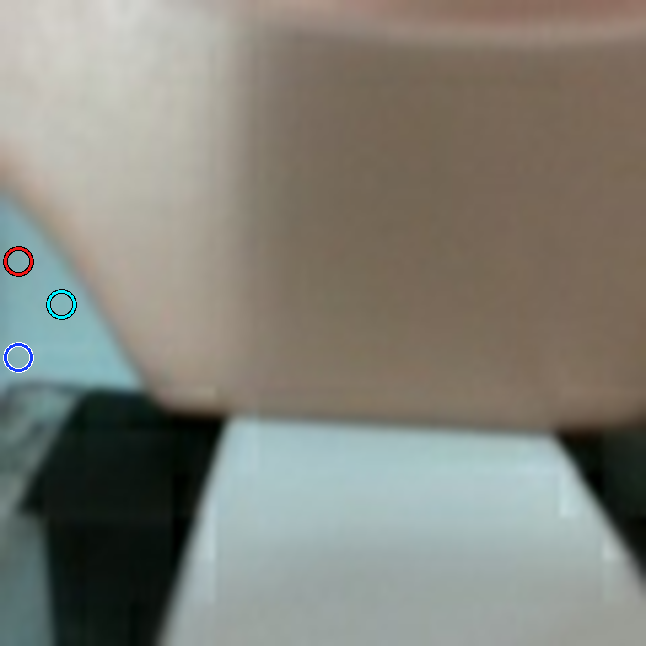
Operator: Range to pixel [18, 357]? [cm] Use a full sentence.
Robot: The z-distance from the camera to pixel [18, 357] is 29.0 centimeters.
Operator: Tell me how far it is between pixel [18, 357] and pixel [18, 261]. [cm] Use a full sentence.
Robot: The segment joining pixel [18, 357] and pixel [18, 261] has a length of 3.5 centimeters.
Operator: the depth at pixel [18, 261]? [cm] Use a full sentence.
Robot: Looking through the camera, pixel [18, 261] is about 28.0 centimeters away.
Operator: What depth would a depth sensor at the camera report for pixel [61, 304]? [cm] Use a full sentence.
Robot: Relative to the camera, pixel [61, 304] sits at a depth of 28.6 centimeters.
